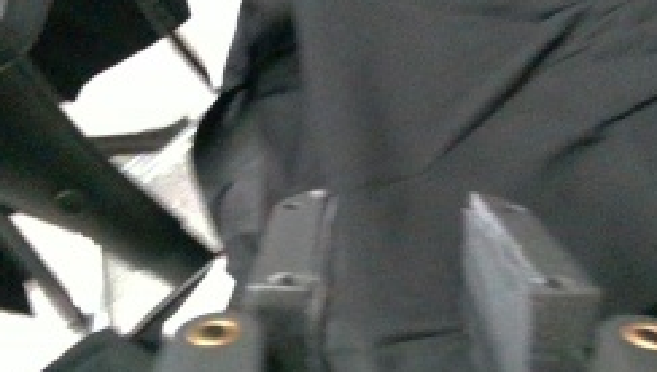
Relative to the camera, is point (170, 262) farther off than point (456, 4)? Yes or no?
Yes.
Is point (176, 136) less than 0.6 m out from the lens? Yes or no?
No.
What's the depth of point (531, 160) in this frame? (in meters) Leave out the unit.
0.143
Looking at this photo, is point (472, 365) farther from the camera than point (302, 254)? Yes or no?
Yes.
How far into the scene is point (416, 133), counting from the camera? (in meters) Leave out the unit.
0.167
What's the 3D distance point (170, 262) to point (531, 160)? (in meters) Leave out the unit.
0.380
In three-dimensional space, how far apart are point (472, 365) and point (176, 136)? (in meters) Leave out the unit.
1.255
